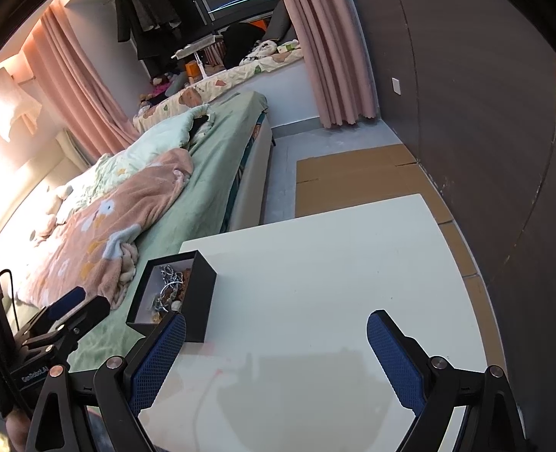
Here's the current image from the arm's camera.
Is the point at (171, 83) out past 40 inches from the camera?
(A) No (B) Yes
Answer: (B) Yes
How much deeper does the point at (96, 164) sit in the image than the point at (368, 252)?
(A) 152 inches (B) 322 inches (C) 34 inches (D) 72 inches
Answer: (C) 34 inches
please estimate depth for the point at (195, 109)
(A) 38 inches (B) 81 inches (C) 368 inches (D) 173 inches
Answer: (A) 38 inches
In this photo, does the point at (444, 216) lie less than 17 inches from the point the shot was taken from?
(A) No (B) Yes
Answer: (A) No
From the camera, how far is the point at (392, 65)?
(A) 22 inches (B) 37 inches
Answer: (B) 37 inches
